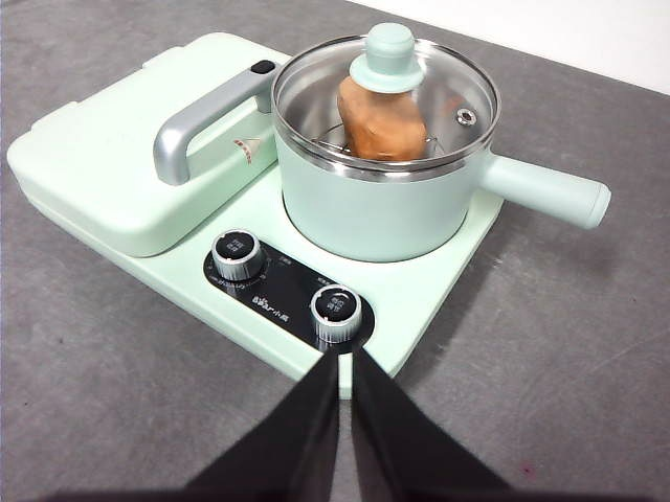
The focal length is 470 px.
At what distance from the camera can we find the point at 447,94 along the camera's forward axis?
1.186 feet

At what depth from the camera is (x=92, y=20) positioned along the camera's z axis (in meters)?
0.711

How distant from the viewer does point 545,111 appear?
57.8cm

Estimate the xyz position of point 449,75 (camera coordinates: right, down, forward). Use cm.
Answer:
(8.0, -13.1, 35.8)

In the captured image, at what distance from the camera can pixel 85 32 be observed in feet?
2.249

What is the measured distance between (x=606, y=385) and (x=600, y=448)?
0.161 feet

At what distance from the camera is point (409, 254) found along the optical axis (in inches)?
13.76

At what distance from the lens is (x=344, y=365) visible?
0.295 metres

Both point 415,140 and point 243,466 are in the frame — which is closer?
point 243,466

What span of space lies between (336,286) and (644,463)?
0.779ft

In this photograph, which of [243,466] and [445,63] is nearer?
[243,466]

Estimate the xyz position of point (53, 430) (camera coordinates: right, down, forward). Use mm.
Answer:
(-197, 123, 322)

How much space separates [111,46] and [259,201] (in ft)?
1.456

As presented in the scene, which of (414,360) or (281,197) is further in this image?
(281,197)

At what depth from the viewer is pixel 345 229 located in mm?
329

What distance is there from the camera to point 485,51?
0.672 metres

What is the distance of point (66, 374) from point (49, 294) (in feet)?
0.269
